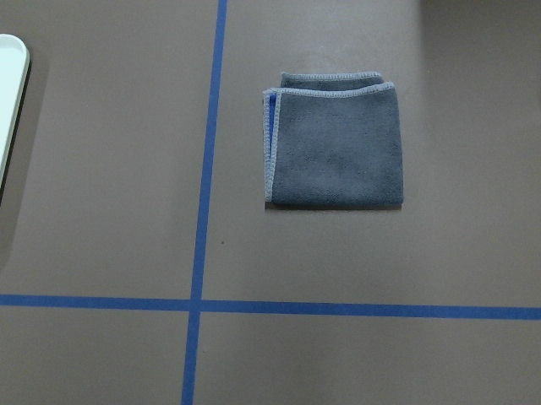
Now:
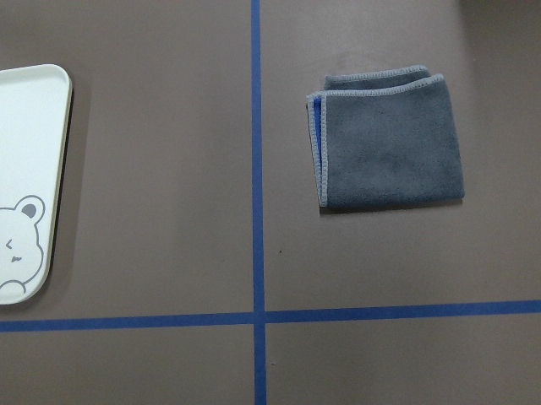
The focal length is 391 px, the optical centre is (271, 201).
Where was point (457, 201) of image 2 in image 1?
[397, 206]
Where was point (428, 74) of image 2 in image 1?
[381, 81]
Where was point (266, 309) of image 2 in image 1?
[203, 297]
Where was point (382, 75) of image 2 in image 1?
[338, 78]
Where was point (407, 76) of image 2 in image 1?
[361, 81]
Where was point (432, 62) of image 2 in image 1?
[388, 69]
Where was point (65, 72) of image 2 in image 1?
[23, 44]
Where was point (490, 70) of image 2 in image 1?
[442, 82]
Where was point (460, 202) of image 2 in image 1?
[399, 208]
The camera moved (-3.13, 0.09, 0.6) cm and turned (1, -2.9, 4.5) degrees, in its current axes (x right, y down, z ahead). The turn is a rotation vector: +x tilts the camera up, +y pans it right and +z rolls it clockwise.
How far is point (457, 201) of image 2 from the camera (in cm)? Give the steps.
In image 1: (397, 206)
Lens distortion: small
Without the rotation = (397, 206) rotated by (-1, 2.9, -4.5) degrees = (420, 202)
Shift in x = 420 - 457 = -37 px
Pixels from centre = 420 - 271 = 149 px
Depth = (focal length * move right - pixels from centre * move ahead) / shift = (391 * (-3.13) - 149 * 0.6) / (-37) = (-1223.83 - 89.4) / (-37) = -1313.23 / (-37) = 35.5 cm
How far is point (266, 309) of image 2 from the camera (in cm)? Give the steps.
In image 1: (203, 297)
Lens distortion: small
Without the rotation = (203, 297) rotated by (-1, 2.9, -4.5) degrees = (231, 308)
Shift in x = 231 - 266 = -35 px
Pixels from centre = 231 - 271 = -40 px
Depth = (focal length * move right - pixels from centre * move ahead) / shift = (391 * (-3.13) - (-40) * 0.6) / (-35) = (-1223.83 - (-24)) / (-35) = -1199.83 / (-35) = 34.3 cm
